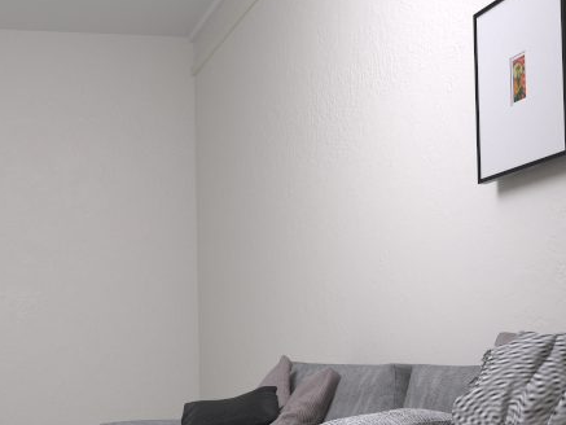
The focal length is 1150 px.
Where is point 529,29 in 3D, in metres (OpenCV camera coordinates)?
(0.75, -0.55, 3.63)

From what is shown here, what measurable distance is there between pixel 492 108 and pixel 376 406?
42.0 inches

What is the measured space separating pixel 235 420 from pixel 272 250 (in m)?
2.23

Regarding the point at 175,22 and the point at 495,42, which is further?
the point at 175,22

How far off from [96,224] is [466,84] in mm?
4696

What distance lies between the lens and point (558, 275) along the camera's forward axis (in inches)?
139

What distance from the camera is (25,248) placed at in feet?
27.0

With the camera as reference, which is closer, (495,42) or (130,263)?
(495,42)

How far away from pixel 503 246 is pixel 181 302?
4.87 metres

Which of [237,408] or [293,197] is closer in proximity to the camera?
[237,408]

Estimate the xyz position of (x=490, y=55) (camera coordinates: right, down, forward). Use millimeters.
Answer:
(673, -511, 3874)

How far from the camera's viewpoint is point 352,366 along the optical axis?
4387 mm

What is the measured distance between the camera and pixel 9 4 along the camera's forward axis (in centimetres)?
782

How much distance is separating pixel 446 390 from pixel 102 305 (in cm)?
517

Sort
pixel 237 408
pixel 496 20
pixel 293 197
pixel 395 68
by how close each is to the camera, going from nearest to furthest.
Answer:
pixel 496 20 < pixel 237 408 < pixel 395 68 < pixel 293 197

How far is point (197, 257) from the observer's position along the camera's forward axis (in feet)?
28.1

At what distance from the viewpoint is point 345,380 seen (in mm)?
4342

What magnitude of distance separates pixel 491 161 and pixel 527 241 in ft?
0.98

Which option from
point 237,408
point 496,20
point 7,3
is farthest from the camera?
point 7,3

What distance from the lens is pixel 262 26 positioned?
6.87 metres

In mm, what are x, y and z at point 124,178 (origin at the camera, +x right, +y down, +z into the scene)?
(-1174, -254, 8493)

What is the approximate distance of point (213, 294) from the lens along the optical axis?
26.4 ft

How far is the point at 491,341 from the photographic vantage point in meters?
3.95
